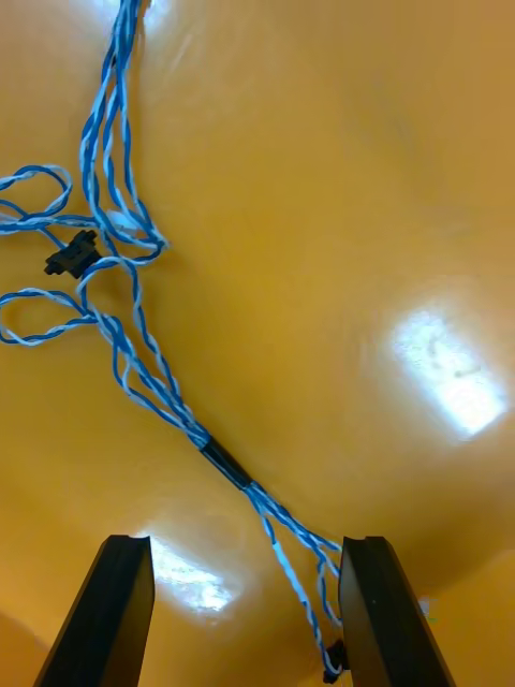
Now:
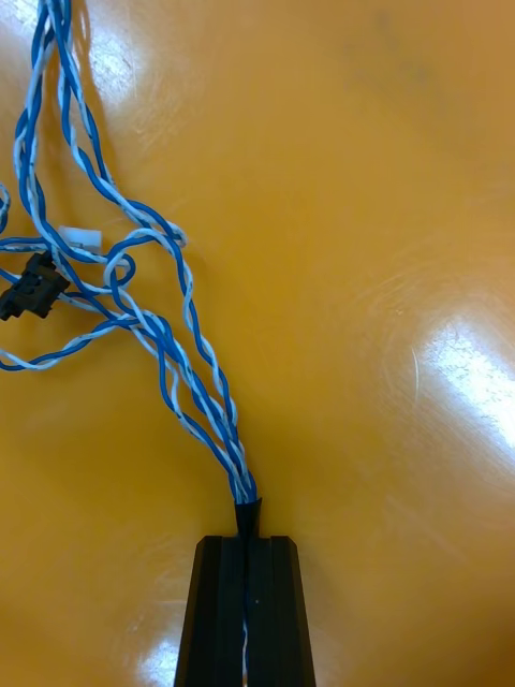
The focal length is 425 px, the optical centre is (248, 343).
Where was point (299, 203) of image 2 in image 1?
[291, 217]
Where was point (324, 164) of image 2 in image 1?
[314, 190]
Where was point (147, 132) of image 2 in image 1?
[179, 144]
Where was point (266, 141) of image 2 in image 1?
[272, 164]
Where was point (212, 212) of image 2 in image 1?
[222, 215]
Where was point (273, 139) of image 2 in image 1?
[277, 163]
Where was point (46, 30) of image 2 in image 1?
[108, 52]
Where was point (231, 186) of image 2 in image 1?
[239, 196]
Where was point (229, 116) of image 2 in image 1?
[245, 140]
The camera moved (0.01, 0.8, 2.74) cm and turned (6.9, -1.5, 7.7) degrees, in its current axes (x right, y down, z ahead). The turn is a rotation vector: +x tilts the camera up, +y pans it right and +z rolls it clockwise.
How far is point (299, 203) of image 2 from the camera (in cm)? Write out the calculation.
Same point in image 1: (291, 217)
Lens distortion: small
Corrected for the turn = (291, 217) rotated by (-6.9, 1.5, -7.7) degrees = (287, 265)
Disparity in y = 265 - 203 = 62 px
Pixels from centre = 265 - 343 = -78 px
Depth = (focal length * move down - pixels from centre * move ahead) / disparity = (425 * 0.8 - (-78) * 2.74) / 62 = (340 - (-213.72)) / 62 = 553.72 / 62 = 8.9 cm
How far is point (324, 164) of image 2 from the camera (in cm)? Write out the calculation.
Same point in image 1: (314, 190)
Lens distortion: small
Corrected for the turn = (314, 190) rotated by (-6.9, 1.5, -7.7) degrees = (306, 237)
Disparity in y = 237 - 164 = 73 px
Pixels from centre = 237 - 343 = -106 px
Depth = (focal length * move down - pixels from centre * move ahead) / disparity = (425 * 0.8 - (-106) * 2.74) / 73 = (340 - (-290.44)) / 73 = 630.44 / 73 = 8.6 cm
